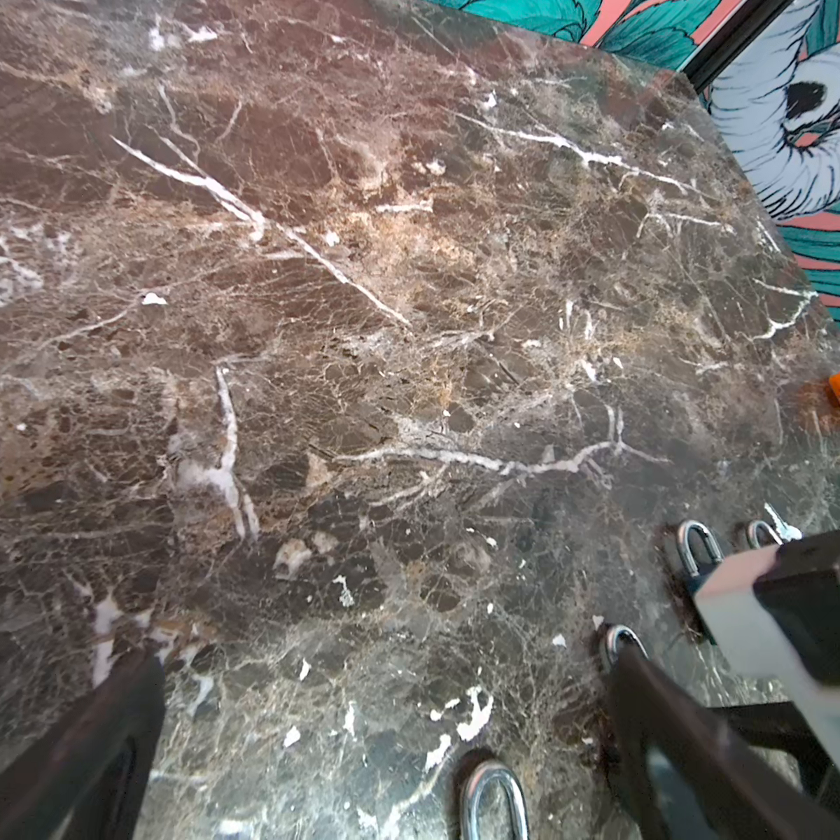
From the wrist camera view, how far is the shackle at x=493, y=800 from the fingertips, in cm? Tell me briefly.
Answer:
Straight-line range from the fingertips to the shackle at x=493, y=800: 14.7 centimeters.
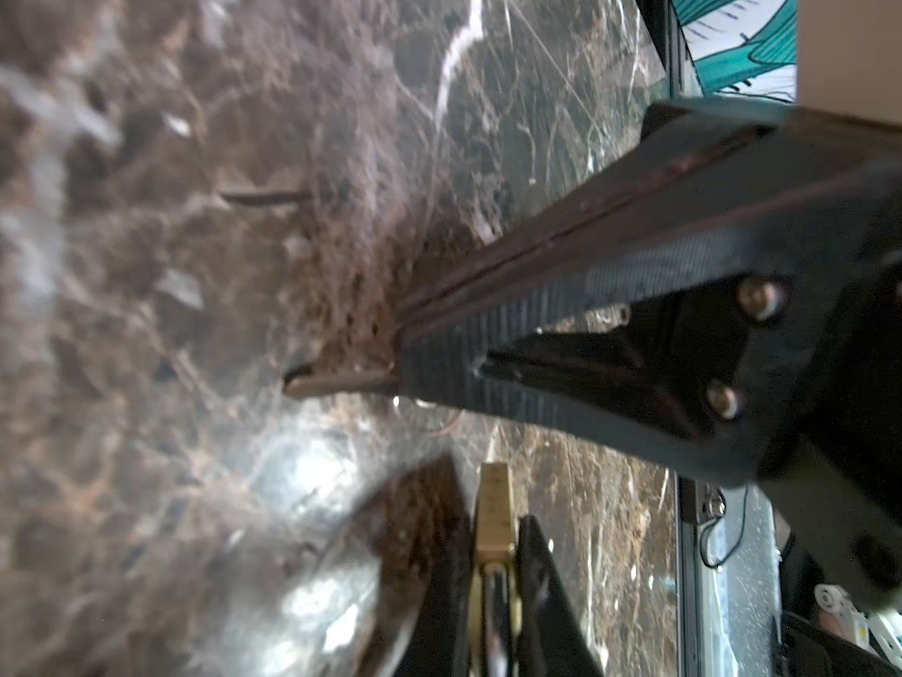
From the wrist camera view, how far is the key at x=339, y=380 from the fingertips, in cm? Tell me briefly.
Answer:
Straight-line range from the fingertips to the key at x=339, y=380: 5.1 centimeters.
